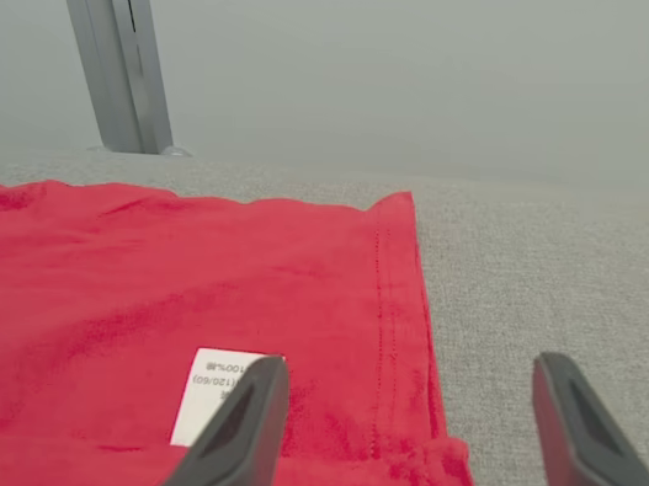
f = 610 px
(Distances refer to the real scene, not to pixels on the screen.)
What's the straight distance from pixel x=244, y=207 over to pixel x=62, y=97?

roughly 43.6 centimeters

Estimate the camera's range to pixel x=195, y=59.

roughly 62.6 centimeters

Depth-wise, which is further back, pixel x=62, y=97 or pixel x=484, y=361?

pixel x=62, y=97

